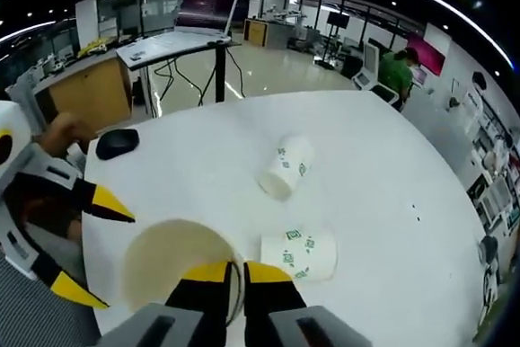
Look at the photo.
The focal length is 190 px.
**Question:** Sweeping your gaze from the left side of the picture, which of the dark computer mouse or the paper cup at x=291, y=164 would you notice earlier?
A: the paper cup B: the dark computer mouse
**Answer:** B

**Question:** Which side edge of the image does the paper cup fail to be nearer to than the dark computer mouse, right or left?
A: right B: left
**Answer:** B

